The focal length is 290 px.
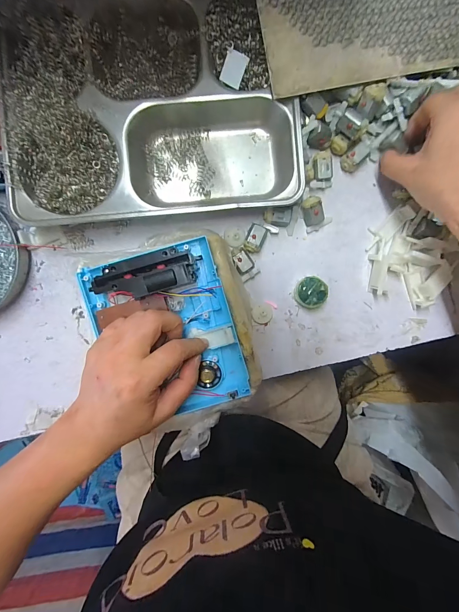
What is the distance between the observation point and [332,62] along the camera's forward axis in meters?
0.258

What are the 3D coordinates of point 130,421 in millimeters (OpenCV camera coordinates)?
(-81, 95, 241)

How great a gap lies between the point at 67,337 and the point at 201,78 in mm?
303

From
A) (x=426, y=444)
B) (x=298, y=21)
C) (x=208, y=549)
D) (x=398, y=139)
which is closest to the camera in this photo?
(x=208, y=549)

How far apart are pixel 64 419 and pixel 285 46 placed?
384 mm

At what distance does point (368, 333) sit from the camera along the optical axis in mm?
322

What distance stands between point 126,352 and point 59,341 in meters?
0.146

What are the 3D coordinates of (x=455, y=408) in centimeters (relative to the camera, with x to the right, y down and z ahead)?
(44.9, 20.3, 57.1)

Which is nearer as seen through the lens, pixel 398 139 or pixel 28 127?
pixel 28 127

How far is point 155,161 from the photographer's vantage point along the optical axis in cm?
29.8

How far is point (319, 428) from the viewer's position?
38.8cm

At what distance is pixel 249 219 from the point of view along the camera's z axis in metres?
0.307

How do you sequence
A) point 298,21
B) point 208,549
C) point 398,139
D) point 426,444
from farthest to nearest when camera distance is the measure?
point 426,444 > point 398,139 > point 298,21 > point 208,549

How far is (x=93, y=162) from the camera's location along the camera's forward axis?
10.84 inches

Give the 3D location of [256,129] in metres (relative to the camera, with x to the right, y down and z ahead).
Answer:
(0.029, -0.189, 0.301)

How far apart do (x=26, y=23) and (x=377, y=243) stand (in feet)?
1.304

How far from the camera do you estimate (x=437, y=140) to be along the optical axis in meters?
0.231

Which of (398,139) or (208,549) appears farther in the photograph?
(398,139)

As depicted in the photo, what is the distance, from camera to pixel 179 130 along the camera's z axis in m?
0.299

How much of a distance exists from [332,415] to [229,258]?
27.5cm

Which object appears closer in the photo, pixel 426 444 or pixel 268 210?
pixel 268 210

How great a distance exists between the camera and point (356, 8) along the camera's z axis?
250 mm

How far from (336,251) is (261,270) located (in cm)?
8.7
